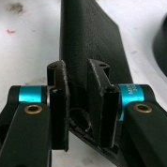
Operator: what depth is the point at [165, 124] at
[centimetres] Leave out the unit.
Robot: 6.9
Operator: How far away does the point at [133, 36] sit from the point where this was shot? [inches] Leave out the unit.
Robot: 11.2
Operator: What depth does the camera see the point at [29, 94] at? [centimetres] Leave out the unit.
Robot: 8.7
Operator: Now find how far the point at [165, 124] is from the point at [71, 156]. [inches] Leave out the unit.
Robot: 4.7
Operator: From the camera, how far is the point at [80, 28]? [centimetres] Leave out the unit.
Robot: 16.6
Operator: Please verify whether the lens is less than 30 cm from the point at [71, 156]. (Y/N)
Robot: Y.
